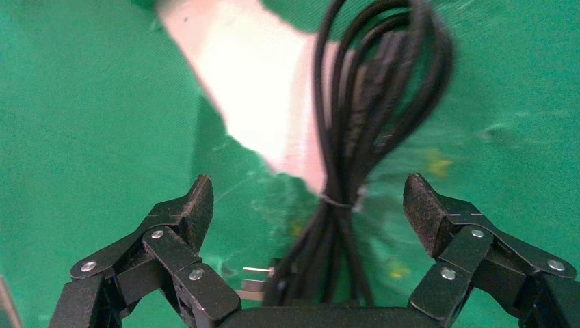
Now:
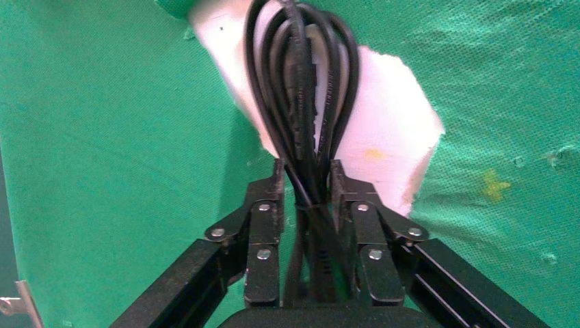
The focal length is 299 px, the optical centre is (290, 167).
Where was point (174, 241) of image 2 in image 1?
hidden
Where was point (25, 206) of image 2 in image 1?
[0, 199]
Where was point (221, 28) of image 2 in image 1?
[185, 19]
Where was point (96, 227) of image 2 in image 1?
[71, 217]
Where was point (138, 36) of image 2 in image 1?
[108, 28]
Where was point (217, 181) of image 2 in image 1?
[185, 167]
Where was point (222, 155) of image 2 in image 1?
[190, 141]
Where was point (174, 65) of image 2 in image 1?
[142, 55]
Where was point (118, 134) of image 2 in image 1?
[91, 123]
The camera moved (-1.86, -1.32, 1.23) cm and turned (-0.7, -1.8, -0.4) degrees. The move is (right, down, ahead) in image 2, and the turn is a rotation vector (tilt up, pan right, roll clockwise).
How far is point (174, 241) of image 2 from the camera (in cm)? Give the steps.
In image 1: hidden, so can't triangulate
Estimated depth: about 23.9 cm
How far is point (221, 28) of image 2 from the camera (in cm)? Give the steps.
In image 1: (185, 19)
Lens distortion: small
With the camera's turn undone = (185, 19) rotated by (0.7, 1.8, 0.4) degrees = (196, 15)
Shift in x = 196 - 221 = -25 px
Pixels from centre = 196 - 290 = -94 px
Depth = (focal length * move right - pixels from centre * move ahead) / shift = (299 * (-1.86) - (-94) * 1.23) / (-25) = (-556.14 - (-115.62)) / (-25) = -440.52 / (-25) = 17.6 cm
